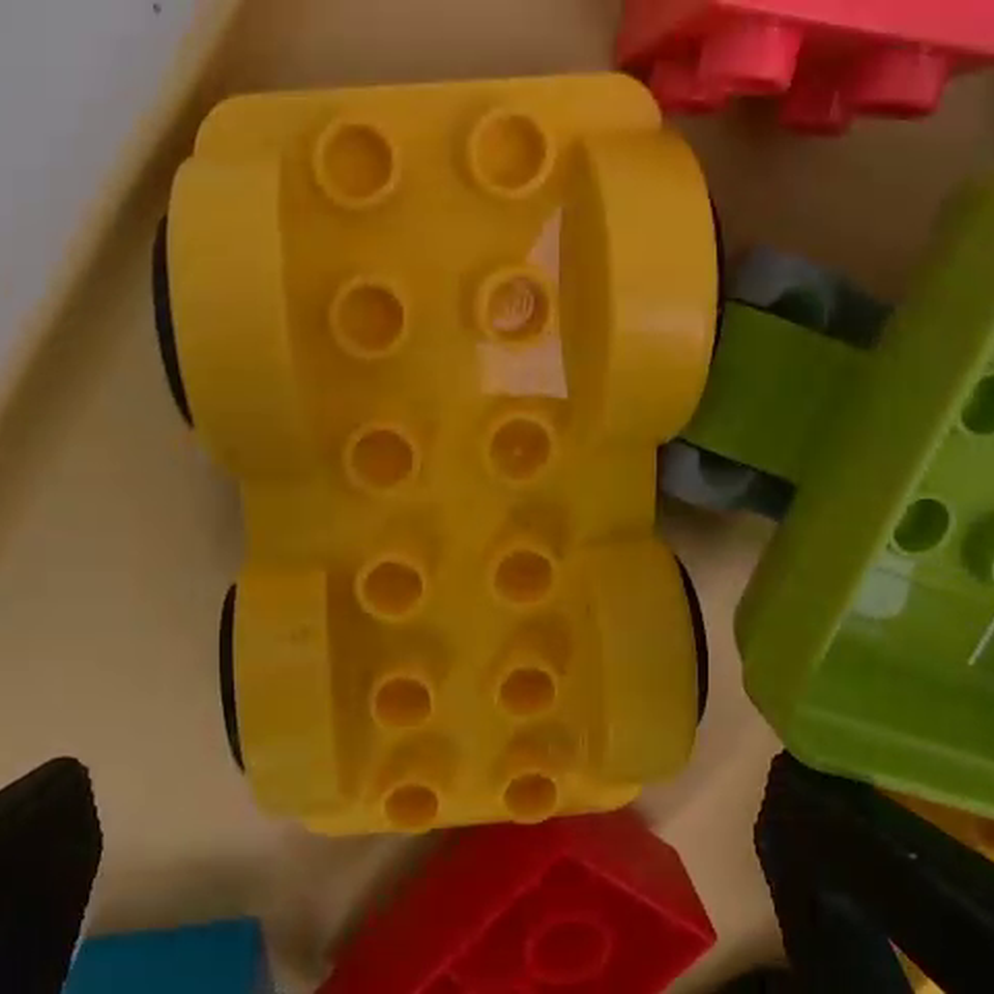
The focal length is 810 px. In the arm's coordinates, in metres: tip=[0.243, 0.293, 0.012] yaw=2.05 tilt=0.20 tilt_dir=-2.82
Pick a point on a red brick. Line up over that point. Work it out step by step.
Red brick: at (547, 922)
Spot straight below the gripper: (430, 767)
Gap right in the image ≈ 0.018 m
Gap up in the image ≈ -0.037 m
Image right, in the arm's axes = (cos(yaw), sin(yaw)) = (cos(2.05), sin(2.05)) = (-0.461, 0.887)
Image up, in the arm's axes = (-sin(yaw), cos(yaw)) = (-0.887, -0.461)
Move = gap right · image right + gap up · image up = 0.018 · (-0.461, 0.887) + (-0.037) · (-0.887, -0.461) = (0.025, 0.033) m
New position = tip + move = (0.243, 0.293) + (0.025, 0.033) = (0.268, 0.326) m
Distance to move = √(0.025² + 0.033²) = 0.041 m
Already lined up (within 0.02 m)? 0.041 ≥ 0.02, so no
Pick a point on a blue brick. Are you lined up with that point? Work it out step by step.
Blue brick: at (174, 961)
Spot straight below the gripper: (430, 767)
Gap right in the image ≈ -0.044 m
Gap up in the image ≈ -0.054 m
Image right, in the arm's axes = (cos(yaw), sin(yaw)) = (cos(2.05), sin(2.05)) = (-0.461, 0.887)
Image up, in the arm's axes = (-sin(yaw), cos(yaw)) = (-0.887, -0.461)
Move = gap right · image right + gap up · image up = -0.044 · (-0.461, 0.887) + (-0.054) · (-0.887, -0.461) = (0.068, -0.014) m
New position = tip + move = (0.243, 0.293) + (0.068, -0.014) = (0.311, 0.279) m
Distance to move = √(0.068² + (-0.014)²) = 0.069 m
Lined up (within 0.02 m)? 0.069 ≥ 0.02, so no
